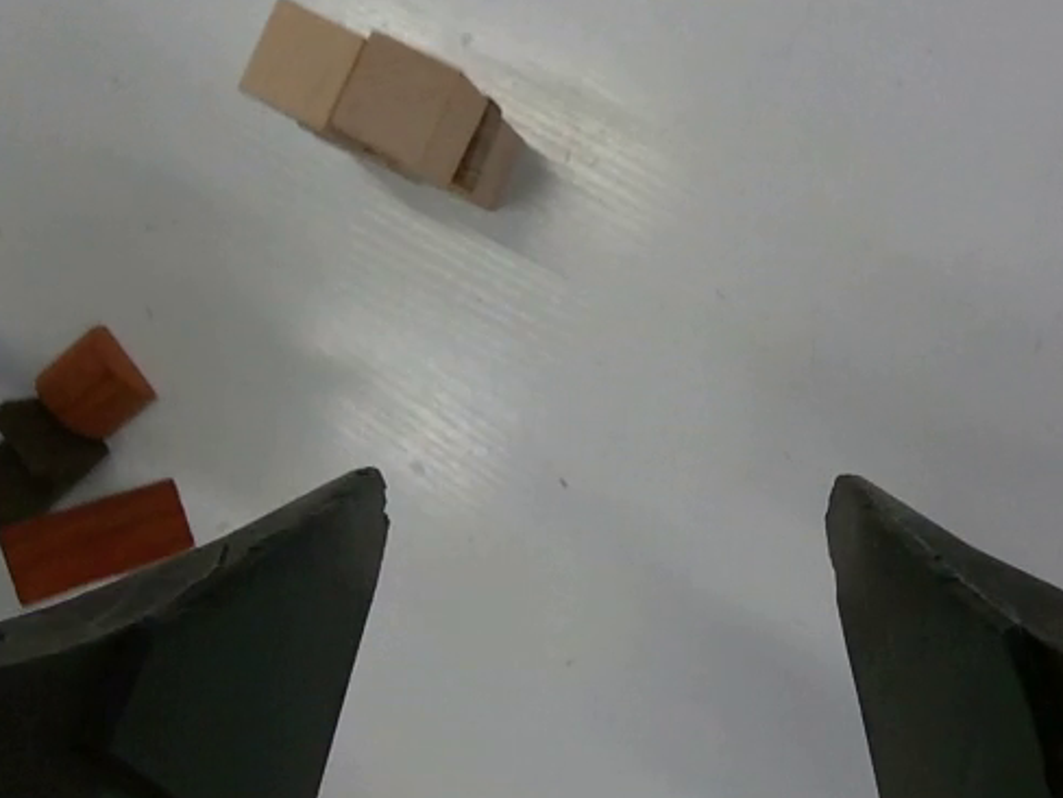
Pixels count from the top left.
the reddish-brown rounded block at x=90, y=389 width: 3.4 centimeters
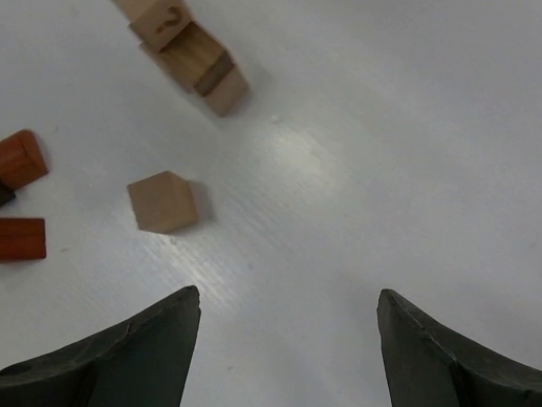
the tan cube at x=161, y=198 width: 3.8 centimeters
